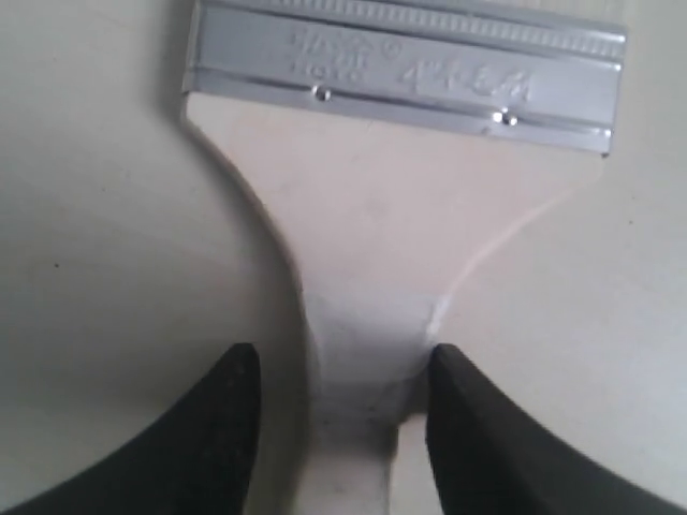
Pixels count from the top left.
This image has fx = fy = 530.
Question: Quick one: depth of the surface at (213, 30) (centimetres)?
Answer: About 11.1 cm

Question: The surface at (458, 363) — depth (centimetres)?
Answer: About 10.6 cm

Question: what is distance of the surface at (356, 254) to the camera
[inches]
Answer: About 4.5 in

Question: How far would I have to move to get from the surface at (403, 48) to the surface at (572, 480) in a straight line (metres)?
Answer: About 0.085 m

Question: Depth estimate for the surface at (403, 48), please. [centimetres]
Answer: About 11.3 cm

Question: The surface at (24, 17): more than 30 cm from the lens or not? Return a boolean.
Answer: False

